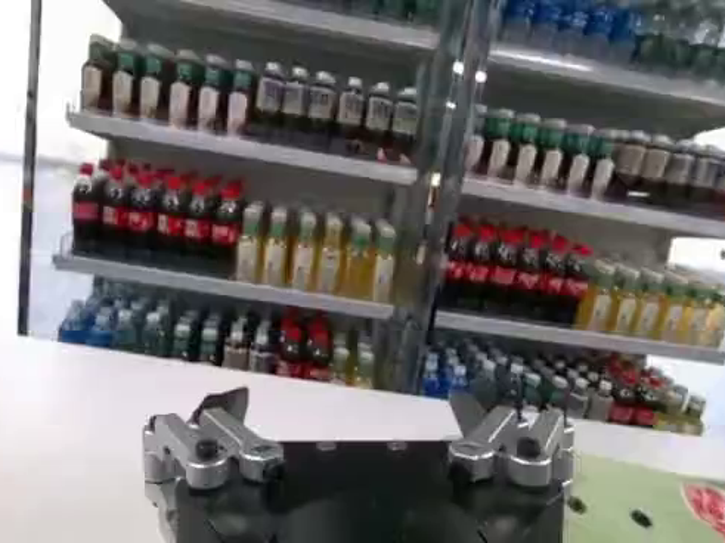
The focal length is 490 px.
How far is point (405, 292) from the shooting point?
126.9 cm

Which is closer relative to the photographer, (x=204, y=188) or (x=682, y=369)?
(x=204, y=188)

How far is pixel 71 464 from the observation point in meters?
0.351

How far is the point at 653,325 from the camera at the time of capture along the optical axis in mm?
1445

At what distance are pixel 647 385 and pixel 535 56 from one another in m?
0.988

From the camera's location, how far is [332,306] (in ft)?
4.207

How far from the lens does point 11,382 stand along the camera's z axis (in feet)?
1.445

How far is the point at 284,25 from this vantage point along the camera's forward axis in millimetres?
1279

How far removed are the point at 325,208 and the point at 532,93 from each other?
720mm

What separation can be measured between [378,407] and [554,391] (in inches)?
40.53

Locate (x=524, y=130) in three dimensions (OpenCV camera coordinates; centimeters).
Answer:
(43.4, -37.9, 135.4)

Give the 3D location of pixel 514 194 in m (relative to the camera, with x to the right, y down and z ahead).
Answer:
(0.398, -0.204, 1.324)

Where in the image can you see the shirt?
(648,502)

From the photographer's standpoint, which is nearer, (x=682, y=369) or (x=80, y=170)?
(x=80, y=170)

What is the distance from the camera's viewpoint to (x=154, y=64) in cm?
118.8

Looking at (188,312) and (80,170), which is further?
(188,312)

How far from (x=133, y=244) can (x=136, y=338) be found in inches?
9.78

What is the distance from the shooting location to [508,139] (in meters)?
1.363
